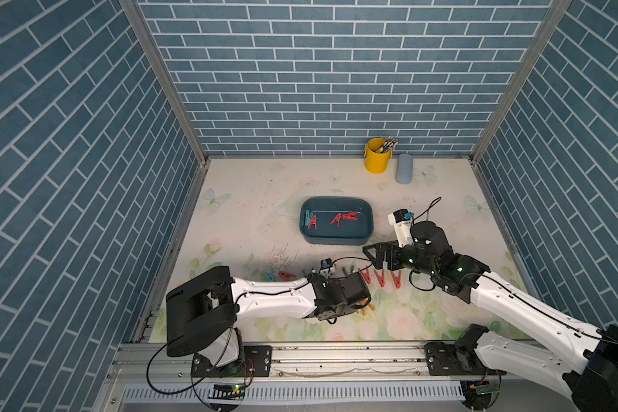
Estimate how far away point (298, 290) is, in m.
0.548
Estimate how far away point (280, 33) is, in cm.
87.2
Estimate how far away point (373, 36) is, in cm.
88.1
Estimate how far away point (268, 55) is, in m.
0.927
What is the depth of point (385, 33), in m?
0.875
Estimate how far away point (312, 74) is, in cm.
98.0
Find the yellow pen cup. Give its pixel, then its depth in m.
(376, 163), 1.166 m
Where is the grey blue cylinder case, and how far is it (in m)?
(405, 162), 1.191 m
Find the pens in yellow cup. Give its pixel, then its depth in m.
(390, 144), 1.047 m
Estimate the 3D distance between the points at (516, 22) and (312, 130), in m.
0.747
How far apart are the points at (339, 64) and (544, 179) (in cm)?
73.5
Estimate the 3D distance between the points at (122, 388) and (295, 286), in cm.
57.7
